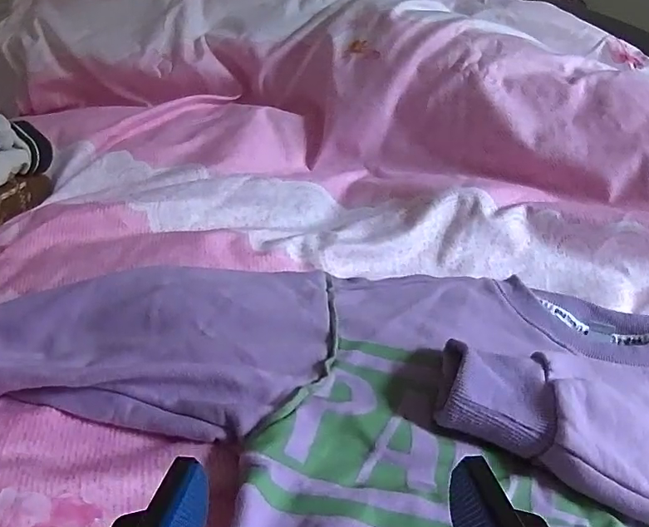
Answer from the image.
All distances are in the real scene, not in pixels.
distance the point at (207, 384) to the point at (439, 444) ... 116 mm
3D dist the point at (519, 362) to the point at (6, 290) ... 340 mm
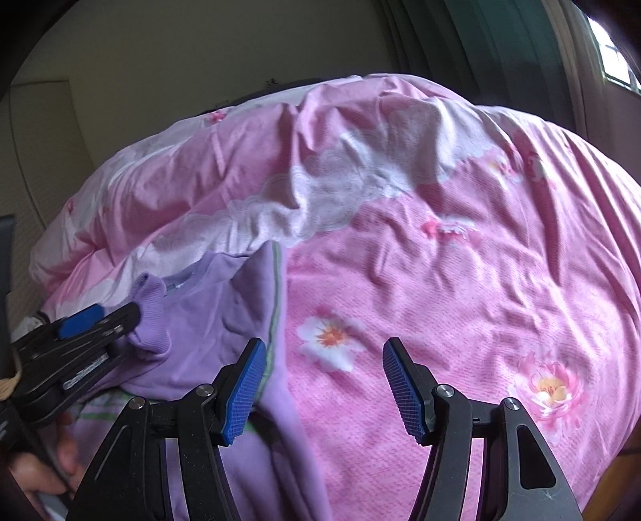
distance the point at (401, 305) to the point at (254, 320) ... 128 mm
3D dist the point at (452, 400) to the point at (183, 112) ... 2415 mm
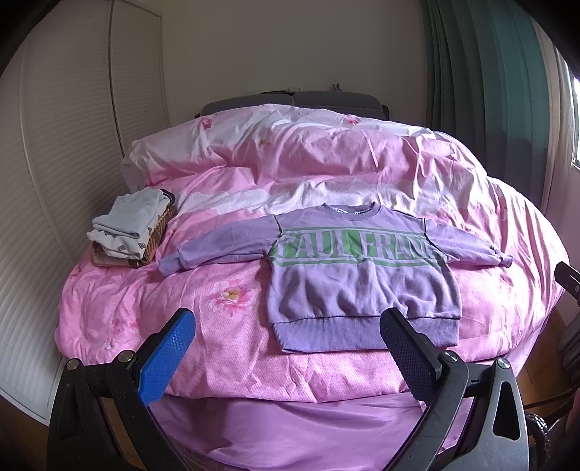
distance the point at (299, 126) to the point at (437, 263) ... 596 mm
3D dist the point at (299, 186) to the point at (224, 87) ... 2090 mm
